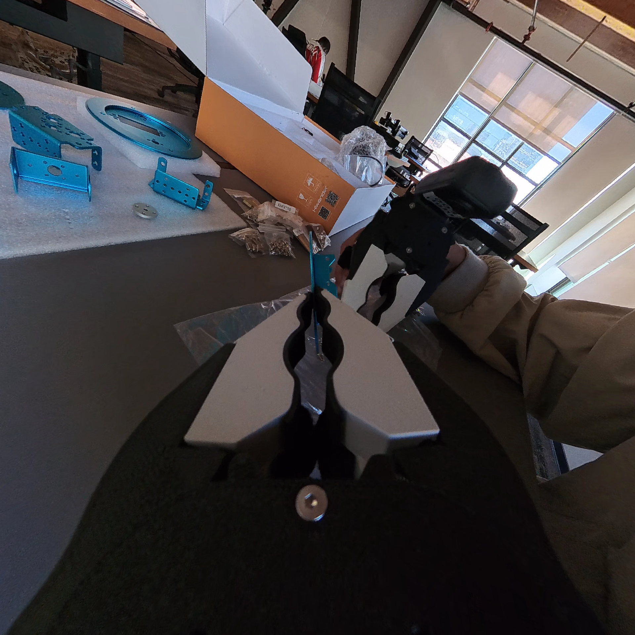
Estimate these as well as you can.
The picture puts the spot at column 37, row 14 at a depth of 27.0 in.
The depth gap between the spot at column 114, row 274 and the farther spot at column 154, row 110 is 9.4 in.
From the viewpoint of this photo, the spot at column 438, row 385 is 3.1 in away.
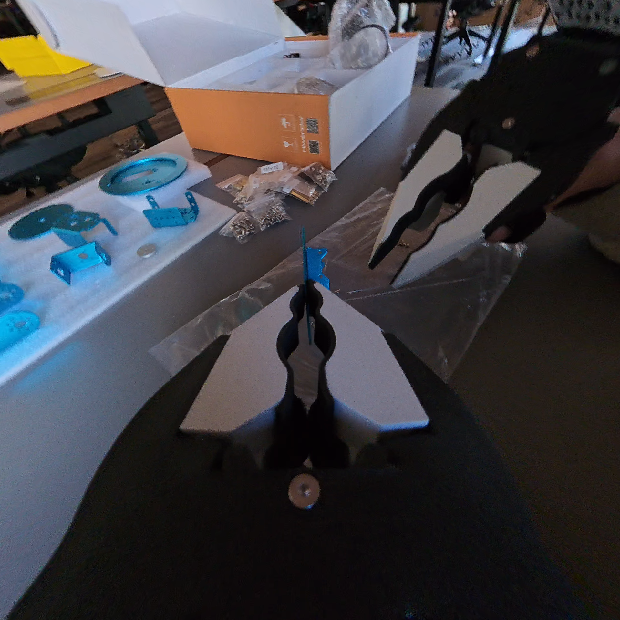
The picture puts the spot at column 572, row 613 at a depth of 1.5 in.
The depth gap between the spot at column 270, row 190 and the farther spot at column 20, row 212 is 2.3 in.
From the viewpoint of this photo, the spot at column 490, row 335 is 7.8 in away.
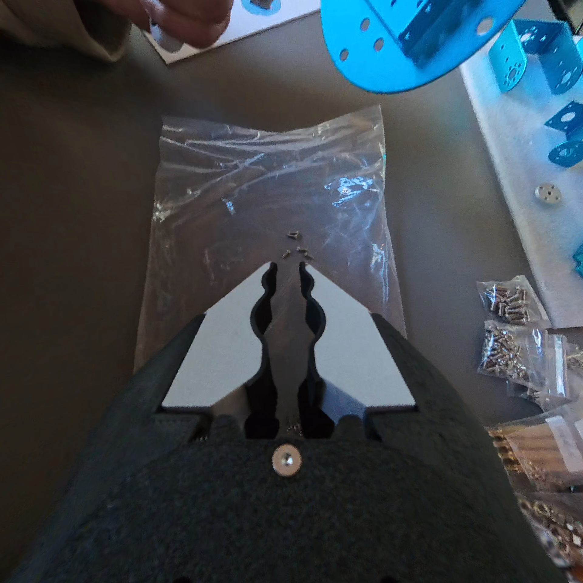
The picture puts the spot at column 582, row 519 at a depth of 5.3 in.
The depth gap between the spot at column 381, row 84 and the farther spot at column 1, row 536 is 0.9 in.
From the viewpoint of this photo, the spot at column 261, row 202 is 7.5 in away.
